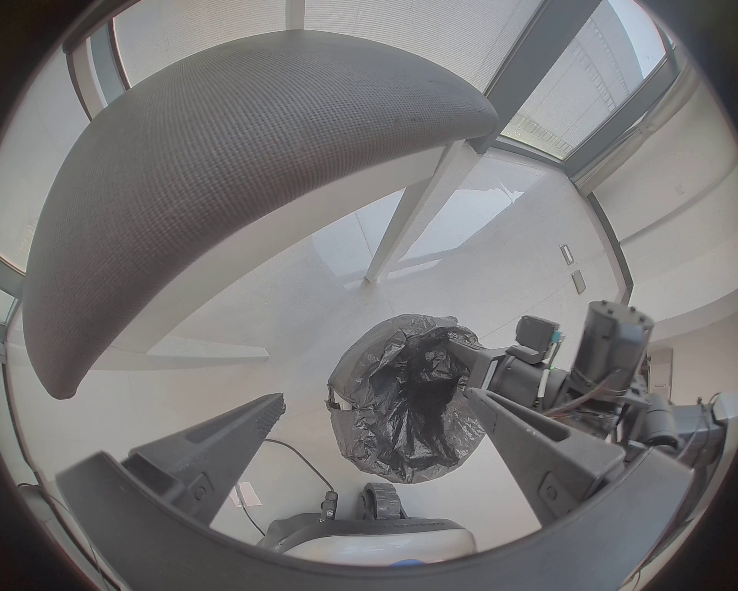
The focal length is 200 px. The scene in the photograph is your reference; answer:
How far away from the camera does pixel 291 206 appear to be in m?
0.11

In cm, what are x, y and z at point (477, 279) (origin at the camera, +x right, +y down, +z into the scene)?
(35.4, -5.6, 60.1)

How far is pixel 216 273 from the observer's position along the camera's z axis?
0.342 ft

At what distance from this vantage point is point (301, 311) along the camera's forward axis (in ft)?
1.54

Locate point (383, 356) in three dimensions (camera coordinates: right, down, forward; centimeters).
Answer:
(1.7, 7.2, 23.3)

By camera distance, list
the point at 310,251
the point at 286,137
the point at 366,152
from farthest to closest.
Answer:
the point at 310,251 → the point at 366,152 → the point at 286,137

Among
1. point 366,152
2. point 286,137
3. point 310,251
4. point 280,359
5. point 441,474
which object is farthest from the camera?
point 310,251

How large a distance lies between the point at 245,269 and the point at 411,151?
0.420ft

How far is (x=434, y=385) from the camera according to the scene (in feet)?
1.03

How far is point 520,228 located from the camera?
73.6 centimetres

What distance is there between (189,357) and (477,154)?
1.30m

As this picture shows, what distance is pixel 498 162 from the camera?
87.0 centimetres

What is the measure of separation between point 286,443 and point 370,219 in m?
0.64

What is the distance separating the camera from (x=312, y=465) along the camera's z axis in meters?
0.37

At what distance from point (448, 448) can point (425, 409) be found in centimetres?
7.6

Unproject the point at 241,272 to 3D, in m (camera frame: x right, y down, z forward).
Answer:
(-0.087, -0.016, 0.121)

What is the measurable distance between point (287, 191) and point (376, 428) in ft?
0.88

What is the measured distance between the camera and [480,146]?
2.616ft

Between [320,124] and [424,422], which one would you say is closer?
[320,124]

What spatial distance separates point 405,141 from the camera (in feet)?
0.27

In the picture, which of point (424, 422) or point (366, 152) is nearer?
point (366, 152)

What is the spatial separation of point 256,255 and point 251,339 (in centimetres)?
39.2

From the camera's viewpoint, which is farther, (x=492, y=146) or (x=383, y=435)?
(x=492, y=146)
